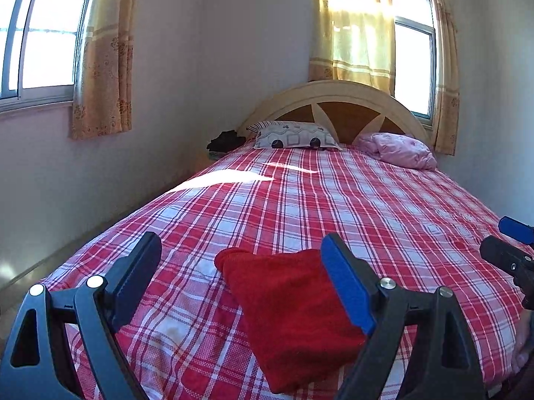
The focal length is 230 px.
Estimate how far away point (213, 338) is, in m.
0.261
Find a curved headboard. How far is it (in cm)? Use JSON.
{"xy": [342, 105], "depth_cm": 175.1}
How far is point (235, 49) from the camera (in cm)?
193.5
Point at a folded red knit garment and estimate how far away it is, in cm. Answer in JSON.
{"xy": [286, 307], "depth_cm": 27.4}
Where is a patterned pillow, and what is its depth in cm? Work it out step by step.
Pixel: (294, 139)
Edge pixels: (255, 134), (331, 134)
Span in pixels = 331 - 255 = 76 px
Physical span ≈ 53.7 cm
Depth = focal length · physical span / span in pixels = 230 · 53.7 / 76 = 162.5 cm
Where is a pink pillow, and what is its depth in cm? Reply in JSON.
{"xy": [402, 150], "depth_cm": 129.3}
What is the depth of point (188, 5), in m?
1.692
